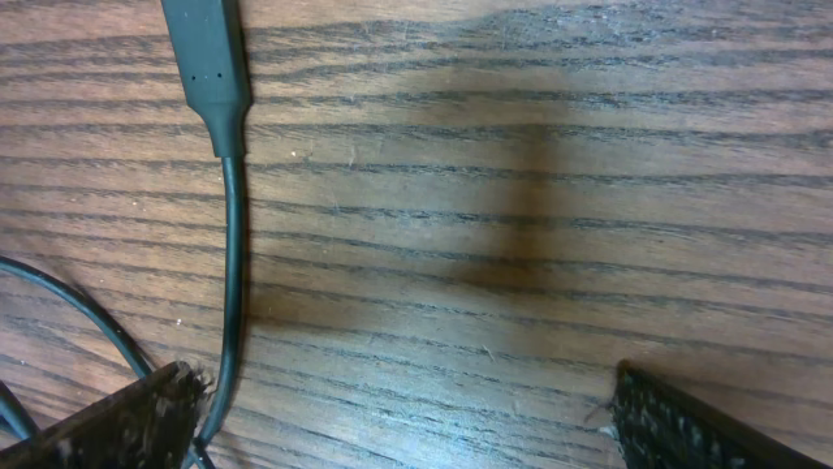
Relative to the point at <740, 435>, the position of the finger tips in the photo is higher.
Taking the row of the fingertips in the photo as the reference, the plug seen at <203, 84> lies above it.
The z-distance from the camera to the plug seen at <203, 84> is 9.4 cm.
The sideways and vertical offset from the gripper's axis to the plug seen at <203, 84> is 4.7 cm left and 6.2 cm up.
